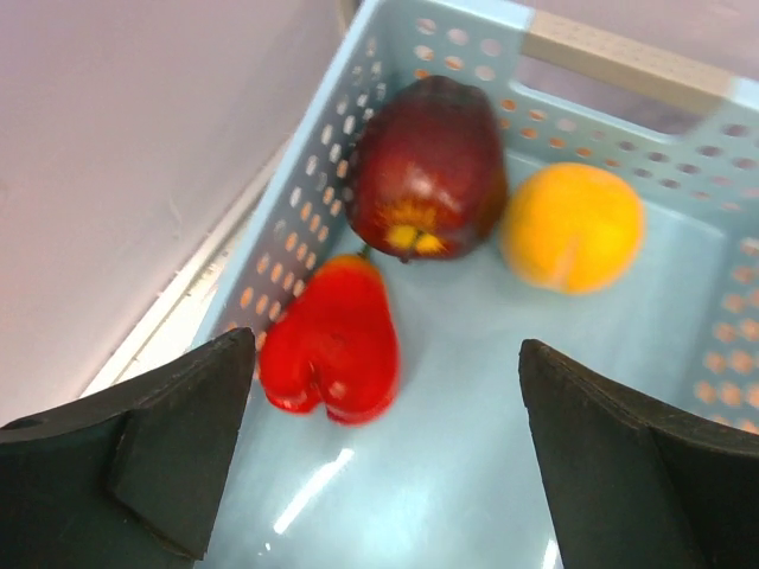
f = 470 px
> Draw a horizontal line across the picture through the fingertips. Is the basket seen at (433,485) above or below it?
below
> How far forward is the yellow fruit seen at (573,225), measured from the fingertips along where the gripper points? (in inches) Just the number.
2.3
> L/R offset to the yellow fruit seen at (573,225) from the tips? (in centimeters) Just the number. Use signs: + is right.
7.5
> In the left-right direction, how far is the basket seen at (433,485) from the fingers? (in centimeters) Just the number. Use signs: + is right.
2.4
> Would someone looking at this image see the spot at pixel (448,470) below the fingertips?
yes
